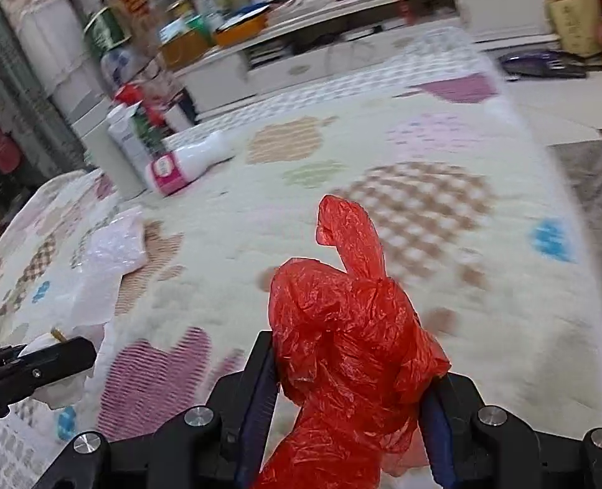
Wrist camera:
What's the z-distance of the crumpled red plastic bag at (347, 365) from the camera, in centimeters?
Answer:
It's about 9.6 centimeters away.
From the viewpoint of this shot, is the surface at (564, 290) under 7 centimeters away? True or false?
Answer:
False.
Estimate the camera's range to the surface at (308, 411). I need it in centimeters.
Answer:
Around 9.7 centimeters.
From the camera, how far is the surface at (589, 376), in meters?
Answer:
Approximately 0.136 meters.
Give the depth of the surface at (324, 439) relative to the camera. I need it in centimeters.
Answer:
9.0 centimeters from the camera.
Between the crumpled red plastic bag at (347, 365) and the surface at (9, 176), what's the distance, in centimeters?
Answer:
~382.5 centimeters
